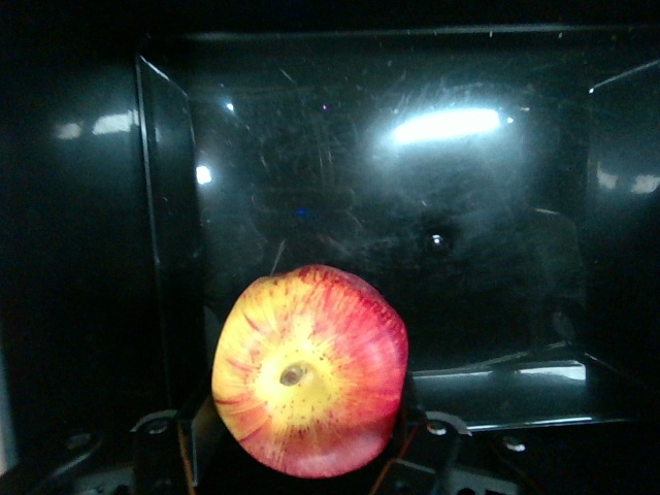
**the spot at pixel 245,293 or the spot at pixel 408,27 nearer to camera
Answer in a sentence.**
Out of the spot at pixel 245,293 and the spot at pixel 408,27, closest to the camera is the spot at pixel 245,293.

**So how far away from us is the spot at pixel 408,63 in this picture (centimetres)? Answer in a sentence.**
The estimated depth of the spot at pixel 408,63 from the camera is 20.2 cm.

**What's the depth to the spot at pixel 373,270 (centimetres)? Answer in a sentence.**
In this image, the depth of the spot at pixel 373,270 is roughly 21.5 cm.

